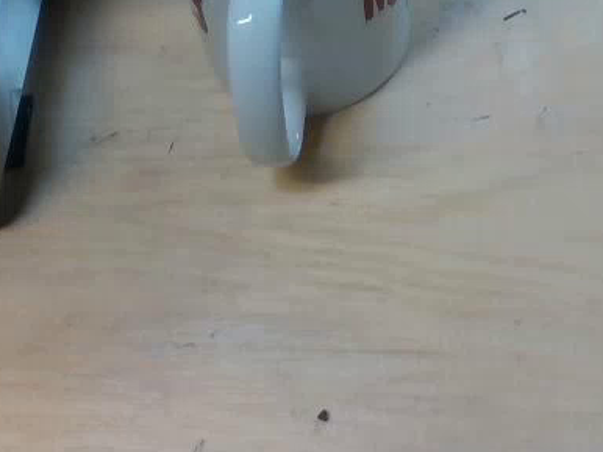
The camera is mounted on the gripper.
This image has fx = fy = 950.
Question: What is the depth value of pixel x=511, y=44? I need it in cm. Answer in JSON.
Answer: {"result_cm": 35.5}

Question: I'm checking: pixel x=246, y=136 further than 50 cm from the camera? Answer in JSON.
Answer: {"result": false}

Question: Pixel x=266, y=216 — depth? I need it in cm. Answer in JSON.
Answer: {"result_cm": 32.8}

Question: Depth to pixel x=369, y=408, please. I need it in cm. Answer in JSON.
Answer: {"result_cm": 28.6}

